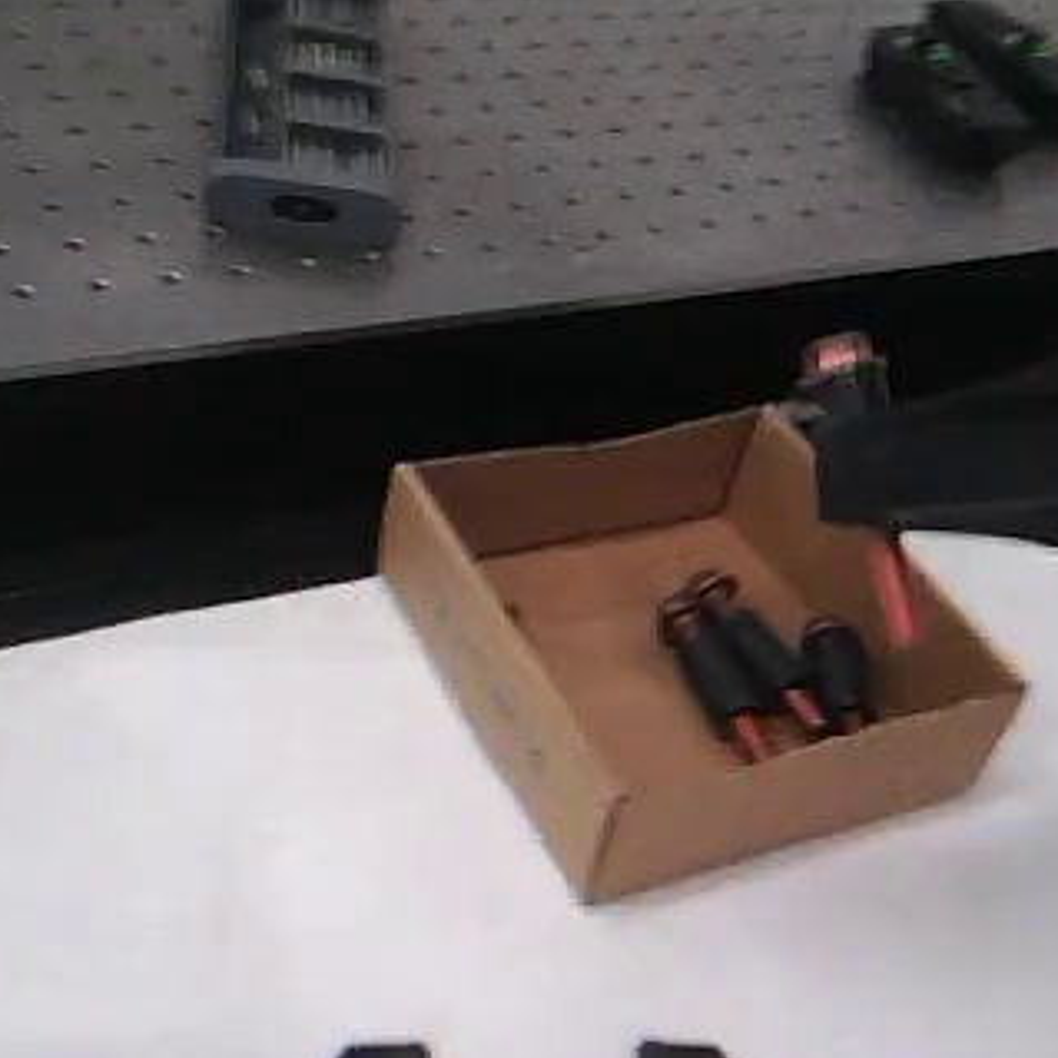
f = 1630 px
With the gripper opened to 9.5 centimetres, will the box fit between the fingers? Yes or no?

No.

